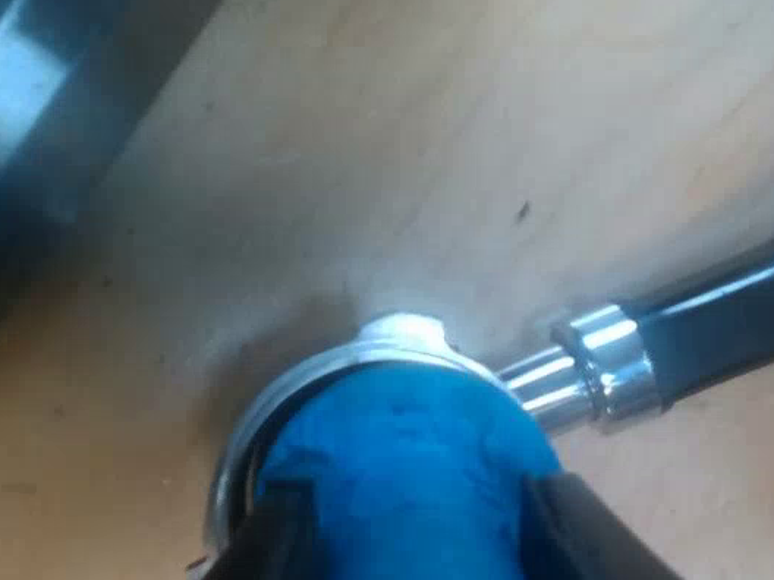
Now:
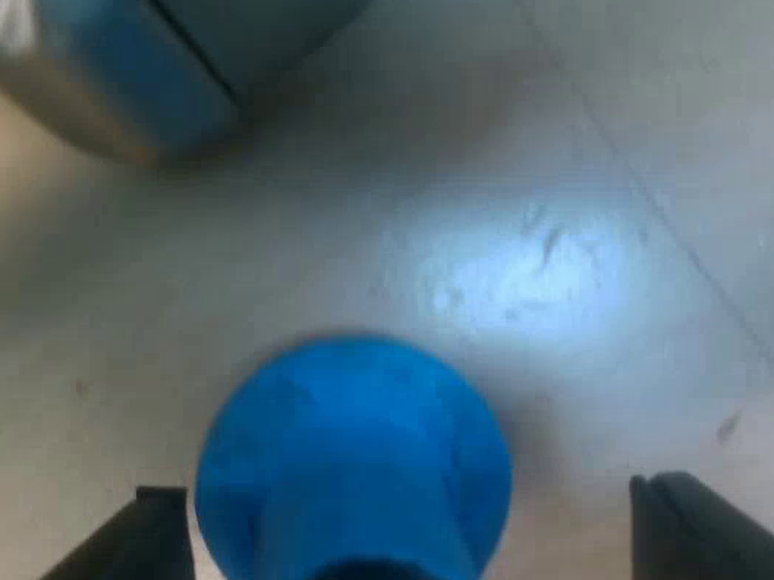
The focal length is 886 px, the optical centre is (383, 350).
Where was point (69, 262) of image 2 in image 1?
out of view
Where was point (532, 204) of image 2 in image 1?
out of view
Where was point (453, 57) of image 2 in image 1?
out of view
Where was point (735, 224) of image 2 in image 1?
out of view
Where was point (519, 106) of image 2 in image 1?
out of view
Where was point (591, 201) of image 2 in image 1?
out of view
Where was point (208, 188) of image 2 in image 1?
out of view
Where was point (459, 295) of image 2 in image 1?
out of view
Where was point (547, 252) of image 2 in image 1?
out of view
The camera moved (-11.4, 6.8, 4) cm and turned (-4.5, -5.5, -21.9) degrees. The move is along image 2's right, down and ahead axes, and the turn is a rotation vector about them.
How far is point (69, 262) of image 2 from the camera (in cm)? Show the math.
Same point in image 1: out of view, so can't triangulate
Depth by eye ≈ 14.3 cm
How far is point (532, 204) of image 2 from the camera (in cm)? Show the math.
Same point in image 1: out of view, so can't triangulate
Depth by eye ≈ 14.7 cm
